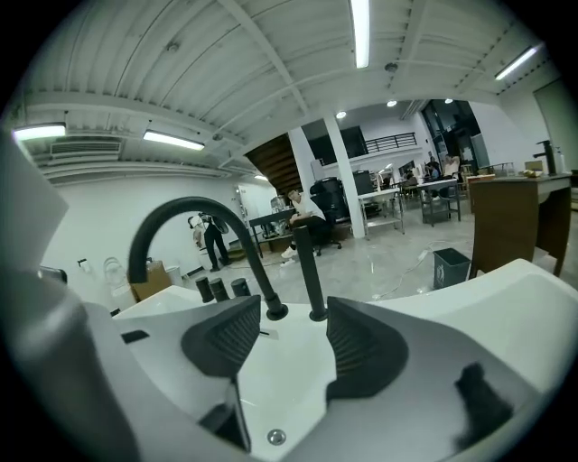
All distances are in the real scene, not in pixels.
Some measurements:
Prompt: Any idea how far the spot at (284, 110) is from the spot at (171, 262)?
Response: 4.25 meters

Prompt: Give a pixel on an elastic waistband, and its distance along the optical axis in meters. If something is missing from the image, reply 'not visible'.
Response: not visible

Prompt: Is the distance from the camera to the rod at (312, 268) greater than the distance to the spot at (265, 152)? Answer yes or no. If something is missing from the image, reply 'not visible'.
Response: No

